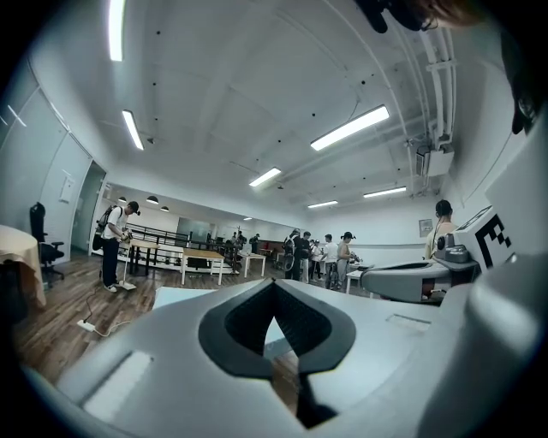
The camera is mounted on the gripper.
closer to viewer the spot at pixel column 381, row 206 vs the spot at pixel column 357, row 153 = spot at pixel column 357, row 153
the spot at pixel column 305, row 139 camera range (m) = 2.76
the spot at pixel column 165, row 267–the spot at pixel column 305, row 139 distance (m) = 5.12
nearest pick (the spot at pixel column 292, row 162, the spot at pixel column 175, row 118) = spot at pixel column 175, row 118
depth of the spot at pixel column 165, row 267 (m) = 2.99
camera range to the spot at pixel column 324, row 154 (m) = 3.00
